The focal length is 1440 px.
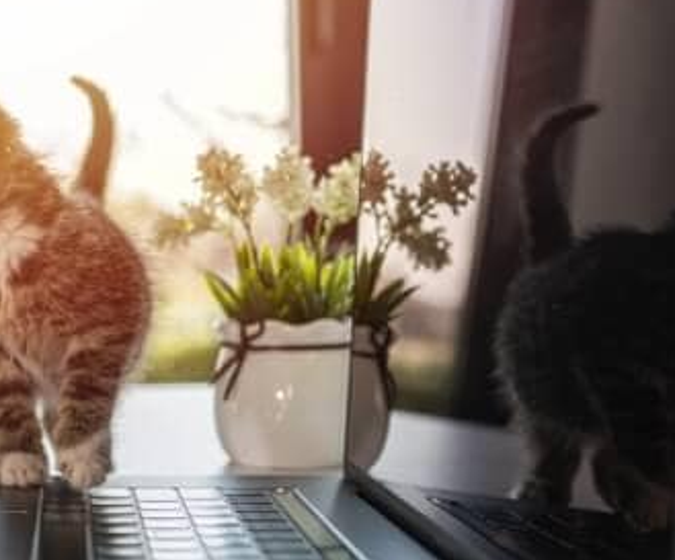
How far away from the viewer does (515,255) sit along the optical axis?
22.2 inches

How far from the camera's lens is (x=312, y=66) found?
7.65ft

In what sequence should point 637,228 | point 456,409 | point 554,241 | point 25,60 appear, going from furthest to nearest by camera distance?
point 25,60
point 456,409
point 554,241
point 637,228

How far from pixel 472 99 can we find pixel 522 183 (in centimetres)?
9

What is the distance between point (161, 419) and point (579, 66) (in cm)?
80

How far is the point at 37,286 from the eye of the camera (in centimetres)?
80

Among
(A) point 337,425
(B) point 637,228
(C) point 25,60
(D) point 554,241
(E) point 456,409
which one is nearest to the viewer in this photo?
(B) point 637,228

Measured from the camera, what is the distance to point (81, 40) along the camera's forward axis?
90.7 inches

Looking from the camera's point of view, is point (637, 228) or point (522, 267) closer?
point (637, 228)

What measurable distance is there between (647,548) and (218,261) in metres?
0.63

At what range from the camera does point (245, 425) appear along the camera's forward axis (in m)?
0.95

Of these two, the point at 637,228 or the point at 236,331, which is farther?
the point at 236,331

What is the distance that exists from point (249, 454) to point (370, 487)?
21 cm

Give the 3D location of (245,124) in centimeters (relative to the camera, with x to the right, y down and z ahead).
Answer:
(-15, -26, 235)

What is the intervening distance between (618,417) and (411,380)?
10.4 inches

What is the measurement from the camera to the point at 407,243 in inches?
29.4

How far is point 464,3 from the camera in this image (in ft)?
2.21

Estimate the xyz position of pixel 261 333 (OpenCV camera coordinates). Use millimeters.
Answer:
(-50, 35, 951)

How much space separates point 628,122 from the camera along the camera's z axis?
456mm

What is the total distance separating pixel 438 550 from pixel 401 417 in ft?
0.51

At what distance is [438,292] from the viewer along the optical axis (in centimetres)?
68

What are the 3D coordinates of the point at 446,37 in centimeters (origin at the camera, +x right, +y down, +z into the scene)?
(5, -12, 71)
